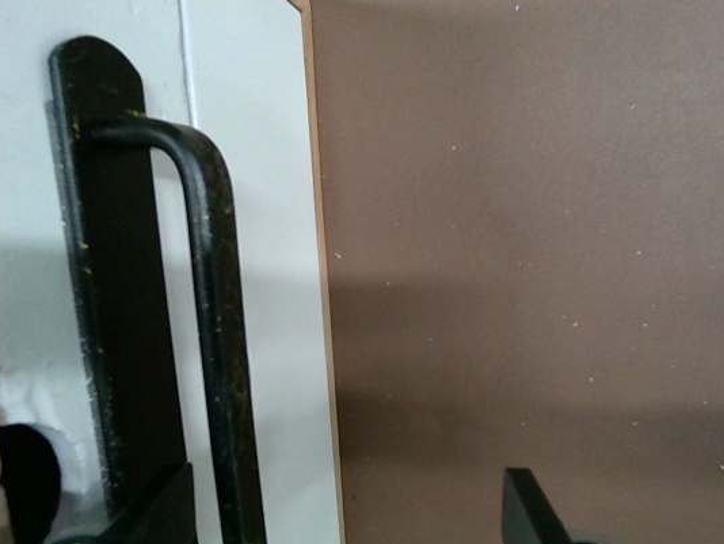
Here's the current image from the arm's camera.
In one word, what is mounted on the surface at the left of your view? Handle
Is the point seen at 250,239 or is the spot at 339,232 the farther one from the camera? The spot at 339,232, I'd say.
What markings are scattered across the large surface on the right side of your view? Small white specks
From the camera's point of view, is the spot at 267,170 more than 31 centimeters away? no
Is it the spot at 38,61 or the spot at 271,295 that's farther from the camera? I'd go with the spot at 271,295.
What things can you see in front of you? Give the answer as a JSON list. ["black handle", "white panel", "brown surface", "dark rounded shape", "gripper fingers"]
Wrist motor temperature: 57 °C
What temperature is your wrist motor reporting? 57 °C
